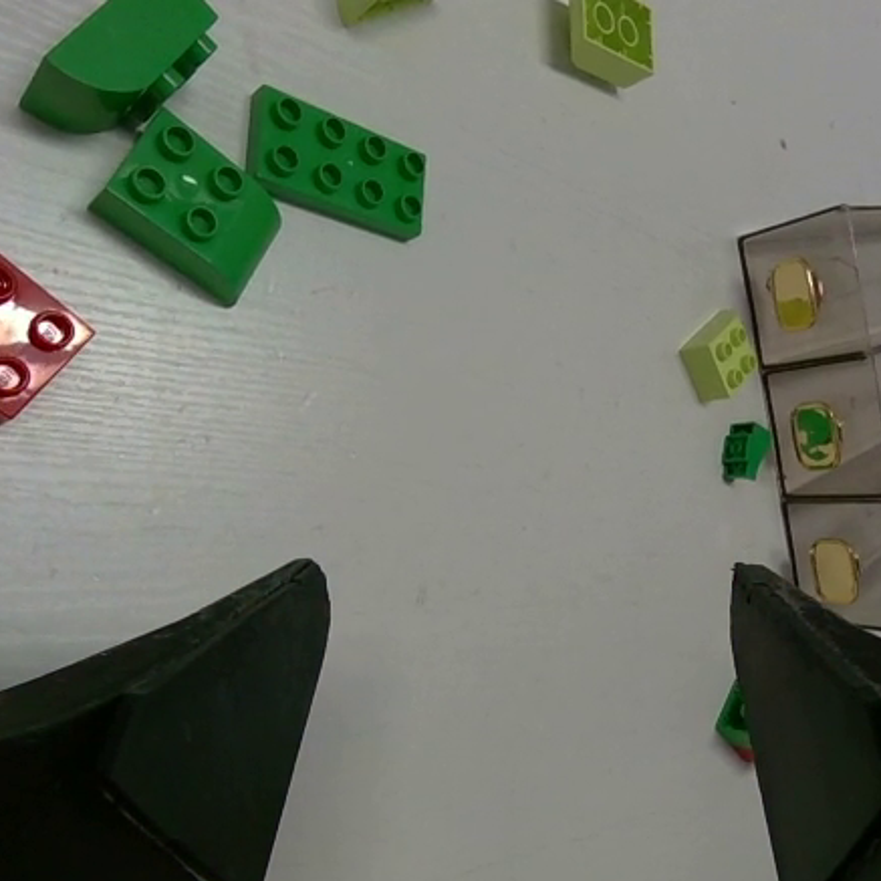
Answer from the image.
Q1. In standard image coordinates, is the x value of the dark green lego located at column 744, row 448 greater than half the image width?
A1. yes

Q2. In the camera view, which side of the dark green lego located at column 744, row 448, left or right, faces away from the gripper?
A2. right

